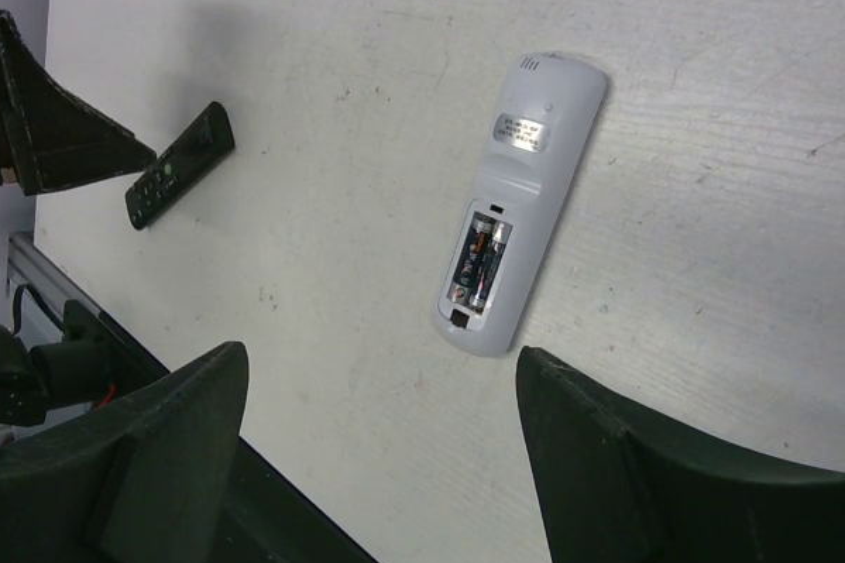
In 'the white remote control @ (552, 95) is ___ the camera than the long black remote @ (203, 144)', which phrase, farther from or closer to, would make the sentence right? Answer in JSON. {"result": "closer to"}
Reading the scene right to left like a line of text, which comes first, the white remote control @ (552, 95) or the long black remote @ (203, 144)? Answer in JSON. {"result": "the white remote control"}
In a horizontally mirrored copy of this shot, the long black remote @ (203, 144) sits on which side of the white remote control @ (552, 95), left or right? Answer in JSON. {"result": "right"}
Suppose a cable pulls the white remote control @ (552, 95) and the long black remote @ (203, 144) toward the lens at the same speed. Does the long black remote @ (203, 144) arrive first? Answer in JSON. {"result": "no"}
